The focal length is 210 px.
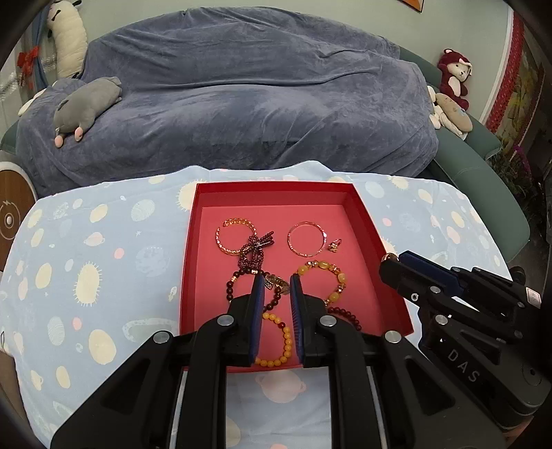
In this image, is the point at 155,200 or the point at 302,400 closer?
the point at 302,400

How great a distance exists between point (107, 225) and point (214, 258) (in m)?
0.207

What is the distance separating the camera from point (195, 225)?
26.3cm

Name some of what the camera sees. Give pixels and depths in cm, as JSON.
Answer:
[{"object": "small earring", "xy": [276, 282], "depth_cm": 25.4}]

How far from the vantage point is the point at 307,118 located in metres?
0.741

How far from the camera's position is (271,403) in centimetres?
16.3

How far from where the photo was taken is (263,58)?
33.07 inches

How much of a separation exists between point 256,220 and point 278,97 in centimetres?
70.6

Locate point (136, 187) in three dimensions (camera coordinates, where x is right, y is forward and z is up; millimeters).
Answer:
(-264, 335, 70)

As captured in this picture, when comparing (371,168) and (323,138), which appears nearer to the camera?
(323,138)

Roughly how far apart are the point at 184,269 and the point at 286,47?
117.5cm

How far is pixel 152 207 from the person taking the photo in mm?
309

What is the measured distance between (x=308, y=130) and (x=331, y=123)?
10.5cm

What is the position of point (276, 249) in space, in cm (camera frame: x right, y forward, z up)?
(0.1, 28.8, -3.4)

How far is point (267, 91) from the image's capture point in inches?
32.22

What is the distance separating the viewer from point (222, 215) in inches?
12.32

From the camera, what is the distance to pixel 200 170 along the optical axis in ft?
1.192

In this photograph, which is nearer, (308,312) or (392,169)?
(308,312)
